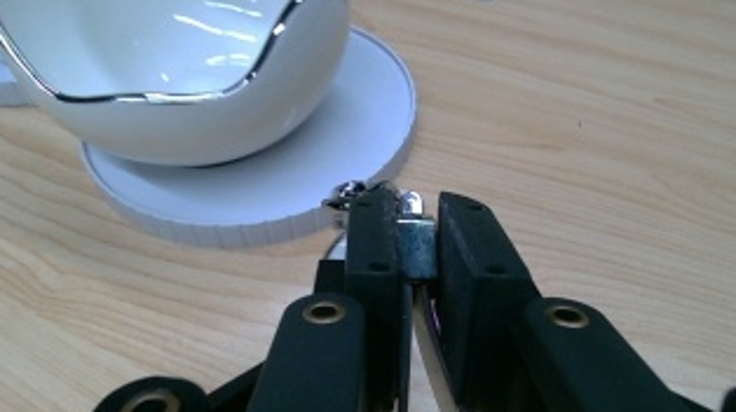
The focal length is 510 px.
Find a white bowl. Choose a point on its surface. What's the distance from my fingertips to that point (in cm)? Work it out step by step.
Where the fingertips would meet: at (414, 247), depth ≈ 11.2 cm
White bowl: at (169, 38), depth ≈ 25.0 cm
Forward = object depth − fingertip depth = 25.0 − 11.2 = 13.8 cm
Right of the fingertips ≈ -10.9 cm
Down from the fingertips ≈ -9.5 cm
Straight-line distance = √(forward² + right² + down²) = √(13.8² + (-10.9)² + (-9.5)²) = 20.0 cm
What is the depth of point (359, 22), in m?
0.33
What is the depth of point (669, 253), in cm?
21.8
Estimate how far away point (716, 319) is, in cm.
19.9
